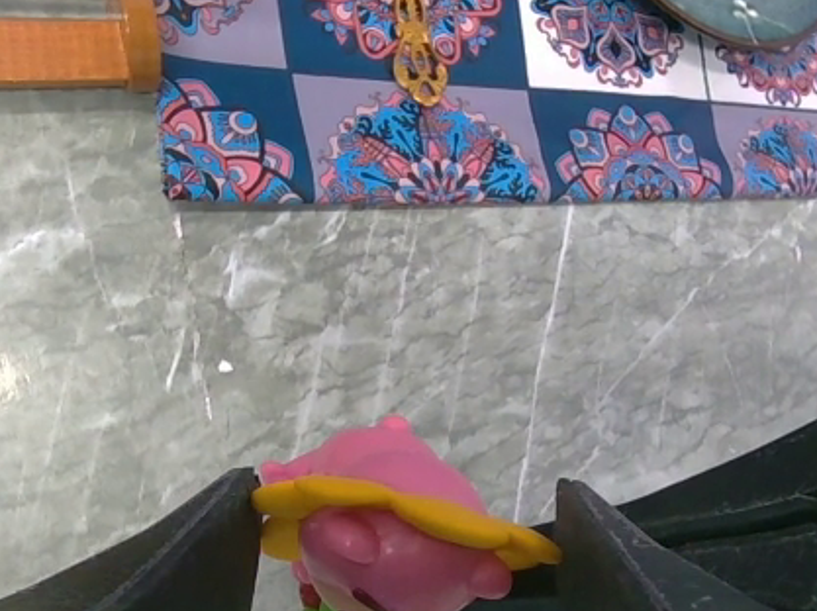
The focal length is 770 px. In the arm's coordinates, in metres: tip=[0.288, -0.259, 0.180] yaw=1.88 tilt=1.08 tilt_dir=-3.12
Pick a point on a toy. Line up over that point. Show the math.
Toy: at (392, 543)
Going straight down, the gripper lands at: (413, 493)
Gap right in the image ~ -0.006 m
Gap up in the image ~ -0.009 m
Image right, in the arm's axes = (cos(yaw), sin(yaw)) = (cos(1.88), sin(1.88)) = (-0.304, 0.953)
Image up, in the arm's axes = (-sin(yaw), cos(yaw)) = (-0.953, -0.304)
Move = gap right * image right + gap up * image up = -0.006 * (-0.304, 0.953) + (-0.009) * (-0.953, -0.304) = (0.010, -0.003) m
New position = tip + move = (0.288, -0.259) + (0.010, -0.003) = (0.298, -0.262) m
Distance to move = sqrt(0.010**2 + (-0.003)**2) = 0.010 m
Lined up before moving (within 0.02 m)? 0.010 < 0.02, so yes
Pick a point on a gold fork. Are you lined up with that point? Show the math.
Gold fork: at (418, 69)
Going straight down, the gripper lands at: (413, 493)
Gap right in the image ~ 0.068 m
Gap up in the image ~ 0.186 m
Image right, in the arm's axes = (cos(yaw), sin(yaw)) = (cos(1.88), sin(1.88)) = (-0.304, 0.953)
Image up, in the arm's axes = (-sin(yaw), cos(yaw)) = (-0.953, -0.304)
Move = gap right * image right + gap up * image up = 0.068 * (-0.304, 0.953) + 0.186 * (-0.953, -0.304) = (-0.198, 0.008) m
New position = tip + move = (0.288, -0.259) + (-0.198, 0.008) = (0.090, -0.251) m
Distance to move = sqrt((-0.198)**2 + 0.008**2) = 0.198 m
Lined up (within 0.02 m)? 0.198 >= 0.02, so no
